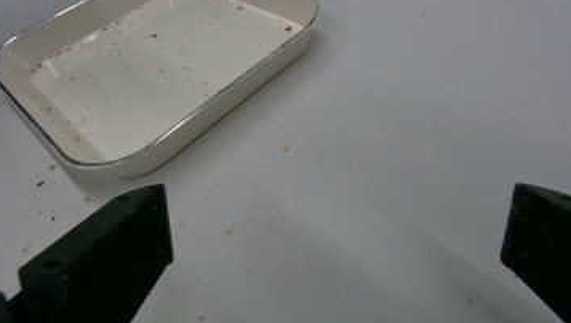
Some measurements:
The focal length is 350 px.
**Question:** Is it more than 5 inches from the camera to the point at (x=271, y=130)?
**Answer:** Yep

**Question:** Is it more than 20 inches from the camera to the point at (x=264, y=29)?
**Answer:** Nope

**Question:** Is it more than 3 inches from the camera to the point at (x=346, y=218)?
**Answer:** Yep

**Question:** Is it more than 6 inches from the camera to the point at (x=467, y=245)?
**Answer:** Nope

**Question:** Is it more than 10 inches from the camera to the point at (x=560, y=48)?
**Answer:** Nope

